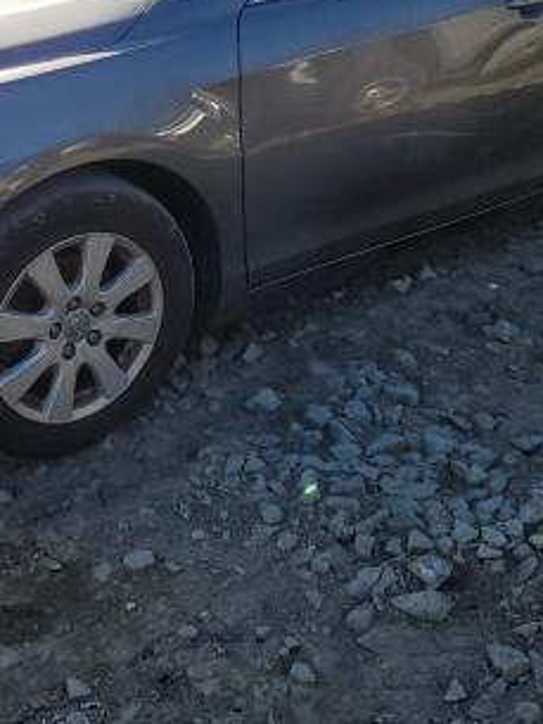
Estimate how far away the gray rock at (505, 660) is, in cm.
258.4
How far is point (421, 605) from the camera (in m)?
2.740
